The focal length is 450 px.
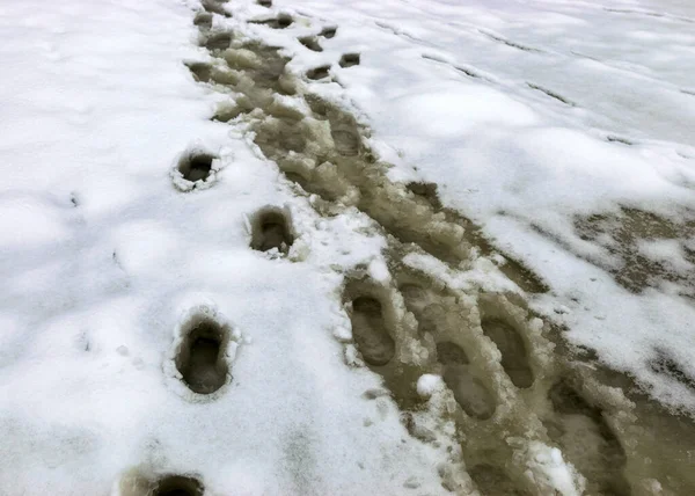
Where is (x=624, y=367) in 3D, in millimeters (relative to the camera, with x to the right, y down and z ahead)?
(968, 418, 1576)

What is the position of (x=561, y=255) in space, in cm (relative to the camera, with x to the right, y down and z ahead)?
(93, 3, 196)

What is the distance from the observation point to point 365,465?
130 cm

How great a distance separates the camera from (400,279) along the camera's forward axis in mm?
1853

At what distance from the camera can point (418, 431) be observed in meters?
1.38

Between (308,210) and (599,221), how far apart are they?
4.48 ft

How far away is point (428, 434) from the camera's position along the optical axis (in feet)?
4.50

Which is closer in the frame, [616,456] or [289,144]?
[616,456]

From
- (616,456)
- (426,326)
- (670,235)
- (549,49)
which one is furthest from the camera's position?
(549,49)

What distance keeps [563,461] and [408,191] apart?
4.40 ft

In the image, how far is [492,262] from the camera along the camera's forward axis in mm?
1926

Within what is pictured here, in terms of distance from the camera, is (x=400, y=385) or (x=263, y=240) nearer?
(x=400, y=385)

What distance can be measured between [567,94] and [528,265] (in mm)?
1840

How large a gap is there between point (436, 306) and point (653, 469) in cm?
83

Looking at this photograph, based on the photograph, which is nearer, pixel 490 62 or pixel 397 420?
pixel 397 420

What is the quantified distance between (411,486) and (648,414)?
827 millimetres

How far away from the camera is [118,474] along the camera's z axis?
1.20 metres

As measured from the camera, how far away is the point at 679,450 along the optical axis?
1376 millimetres

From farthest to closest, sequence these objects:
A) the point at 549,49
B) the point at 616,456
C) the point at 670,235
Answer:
1. the point at 549,49
2. the point at 670,235
3. the point at 616,456

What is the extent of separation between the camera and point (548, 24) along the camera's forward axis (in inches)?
172

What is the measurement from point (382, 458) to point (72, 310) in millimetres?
1169

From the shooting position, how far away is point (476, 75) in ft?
10.8

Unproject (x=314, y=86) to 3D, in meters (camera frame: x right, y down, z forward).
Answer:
(-0.22, -1.08, 3.01)
